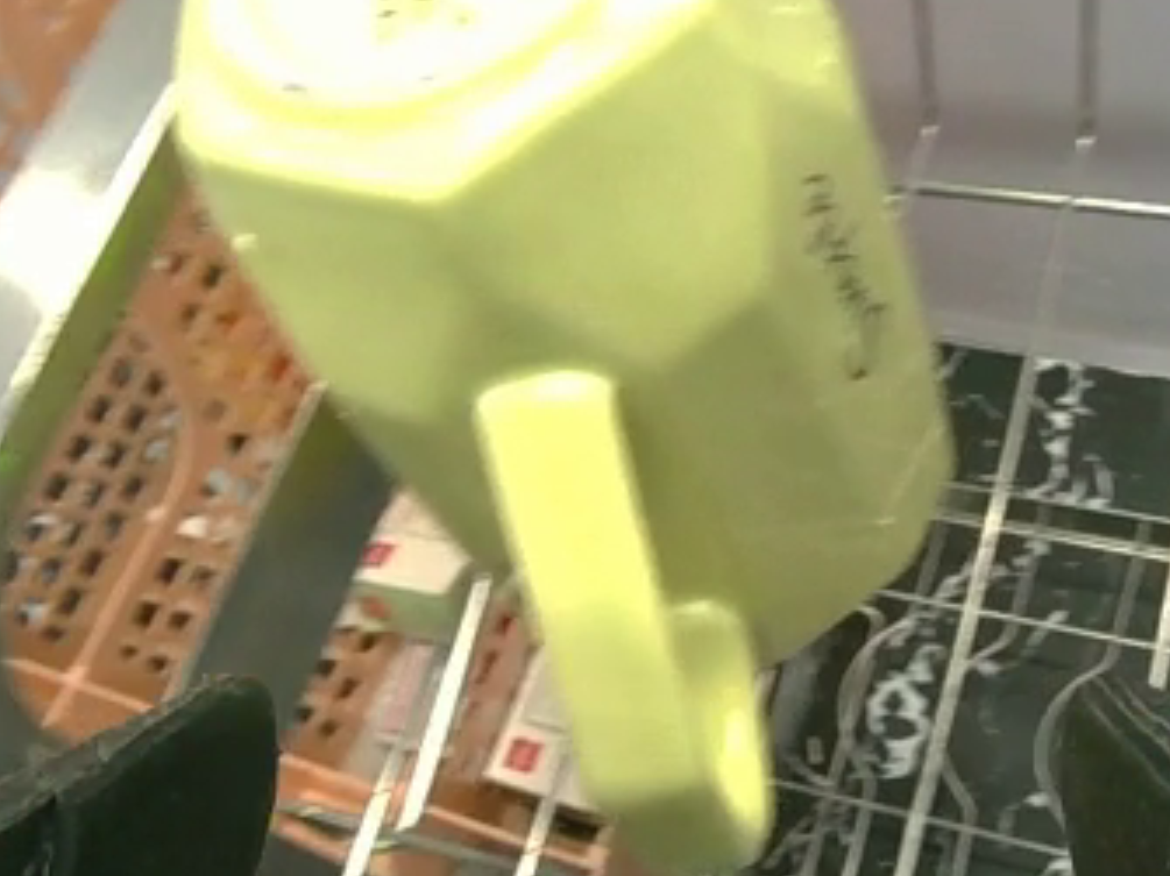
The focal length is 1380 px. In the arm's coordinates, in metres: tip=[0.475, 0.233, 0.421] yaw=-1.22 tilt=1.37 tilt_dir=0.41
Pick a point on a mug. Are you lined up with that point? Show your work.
Mug: pixel (567, 151)
Where the gripper would land if lowered vertically: (686, 722)
Offset right in the image ≈ 0.002 m
Offset up in the image ≈ 0.038 m
Image right, in the arm's axes = (cos(yaw), sin(yaw)) = (cos(-1.22), sin(-1.22)) = (0.344, -0.939)
Image up, in the arm's axes = (-sin(yaw), cos(yaw)) = (0.939, 0.344)
Move = offset right × image right + offset up × image up = 0.002 × (0.344, -0.939) + 0.038 × (0.939, 0.344) = (0.036, 0.011) m
Target = tip + move = (0.475, 0.233) + (0.036, 0.011) = (0.511, 0.244) m
Distance to move = √(0.036² + 0.011²) = 0.038 m
Lined up (within 0.02 m)? 0.038 ≥ 0.02, so no
